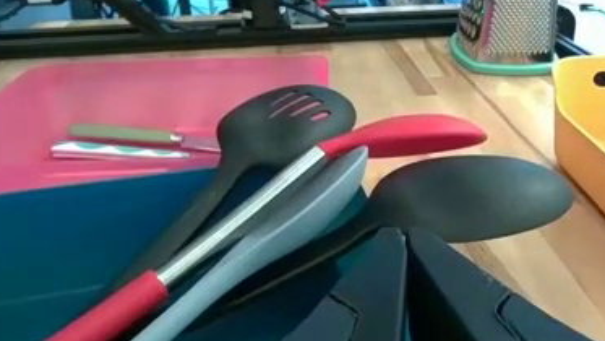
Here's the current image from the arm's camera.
Q: Find the depth of pixel [545, 31].
[1] 26.7 centimetres
[2] 57.2 centimetres
A: [2]
Q: Find the depth of pixel [260, 163].
[1] 41.7 centimetres
[2] 29.2 centimetres
A: [2]
Q: Find the depth of pixel [570, 296].
[1] 49.1 centimetres
[2] 28.5 centimetres
A: [2]
Q: Find the depth of pixel [218, 17].
[1] 107.6 centimetres
[2] 53.4 centimetres
[3] 152.8 centimetres
[4] 75.8 centimetres
A: [4]
Q: Find the depth of pixel [88, 98].
[1] 49.4 centimetres
[2] 81.4 centimetres
A: [1]
Q: Find the depth of pixel [166, 122].
[1] 51.0 centimetres
[2] 23.7 centimetres
[3] 11.0 centimetres
A: [1]
Q: Range to pixel [513, 130]?
[1] 46.5 centimetres
[2] 138.5 centimetres
[3] 80.3 centimetres
A: [1]
